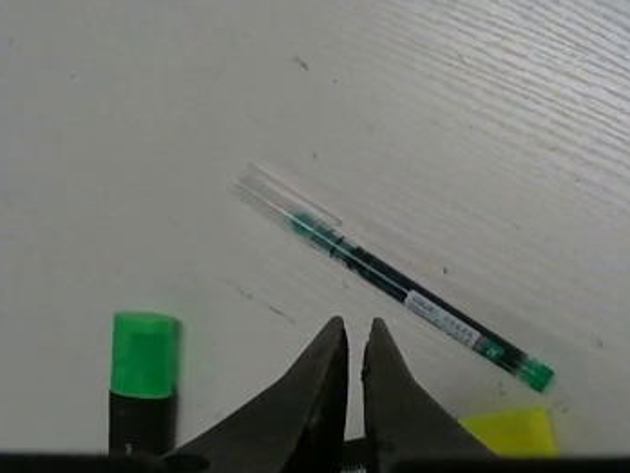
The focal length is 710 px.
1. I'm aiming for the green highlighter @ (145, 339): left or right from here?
left
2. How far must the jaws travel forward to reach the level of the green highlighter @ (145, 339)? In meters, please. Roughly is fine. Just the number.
0.07
